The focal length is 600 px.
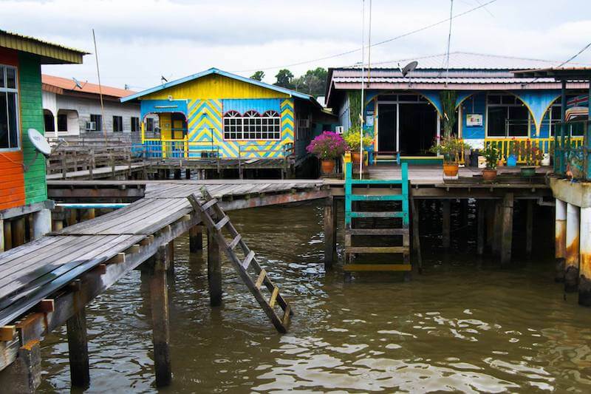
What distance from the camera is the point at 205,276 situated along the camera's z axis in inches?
535

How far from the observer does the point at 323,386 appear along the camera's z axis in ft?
26.2

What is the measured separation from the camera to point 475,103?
19719 mm

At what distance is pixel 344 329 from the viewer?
1008 centimetres

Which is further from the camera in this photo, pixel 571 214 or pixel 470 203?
pixel 470 203

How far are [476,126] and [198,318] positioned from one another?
12.7m

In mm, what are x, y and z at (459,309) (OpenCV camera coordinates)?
(2983, 2047, 10984)

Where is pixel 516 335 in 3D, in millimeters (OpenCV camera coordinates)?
(3540, 2222, 9641)

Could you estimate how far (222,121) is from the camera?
24.8 meters

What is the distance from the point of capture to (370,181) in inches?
534

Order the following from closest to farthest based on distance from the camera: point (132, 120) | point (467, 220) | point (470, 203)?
point (467, 220), point (470, 203), point (132, 120)

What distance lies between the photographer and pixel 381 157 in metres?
19.2

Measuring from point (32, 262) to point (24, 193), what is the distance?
557 cm

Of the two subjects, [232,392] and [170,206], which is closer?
[232,392]

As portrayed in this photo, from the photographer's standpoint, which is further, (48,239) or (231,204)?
(231,204)

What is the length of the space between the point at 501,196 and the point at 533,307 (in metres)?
3.35

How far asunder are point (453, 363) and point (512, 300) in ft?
11.2

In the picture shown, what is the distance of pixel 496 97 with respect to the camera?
19891 millimetres

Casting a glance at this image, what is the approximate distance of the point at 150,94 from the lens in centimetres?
2491

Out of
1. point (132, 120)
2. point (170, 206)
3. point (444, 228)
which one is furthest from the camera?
point (132, 120)

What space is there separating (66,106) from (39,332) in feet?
79.6

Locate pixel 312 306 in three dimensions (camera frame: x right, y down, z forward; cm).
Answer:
(31, 206, 1134)

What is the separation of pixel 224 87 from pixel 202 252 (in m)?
10.7
